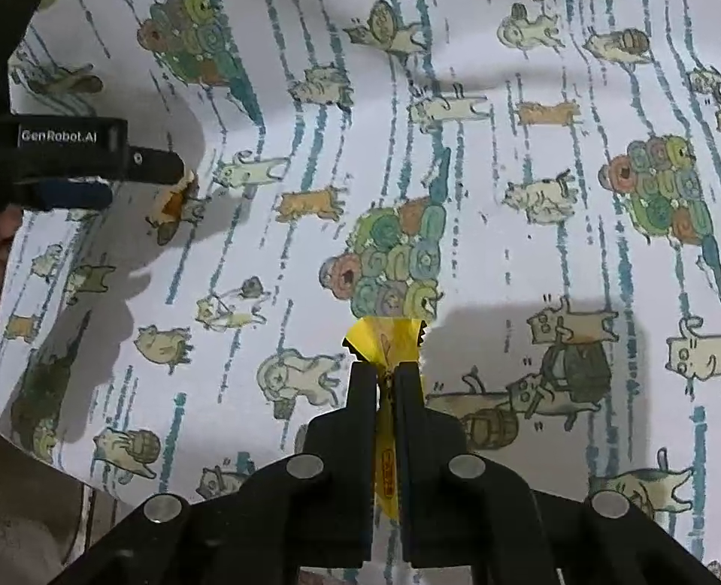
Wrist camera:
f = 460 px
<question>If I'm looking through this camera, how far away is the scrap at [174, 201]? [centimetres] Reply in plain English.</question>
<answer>The camera is separated from the scrap at [174, 201] by 30.1 cm.</answer>
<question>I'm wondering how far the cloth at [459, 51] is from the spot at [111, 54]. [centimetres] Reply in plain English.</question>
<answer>Going straight from the spot at [111, 54] to the cloth at [459, 51] covers 22.6 cm.</answer>
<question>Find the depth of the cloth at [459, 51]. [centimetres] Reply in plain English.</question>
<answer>Relative to the camera, the cloth at [459, 51] sits at a depth of 25.4 cm.</answer>
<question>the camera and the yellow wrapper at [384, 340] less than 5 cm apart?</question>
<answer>no</answer>
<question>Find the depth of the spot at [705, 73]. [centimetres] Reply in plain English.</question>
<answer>The spot at [705, 73] lies at roughly 22.1 cm from the camera.</answer>
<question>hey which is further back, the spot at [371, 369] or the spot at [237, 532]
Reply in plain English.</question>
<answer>Between the spot at [237, 532] and the spot at [371, 369], the one that lies farther from the camera is the spot at [371, 369].</answer>
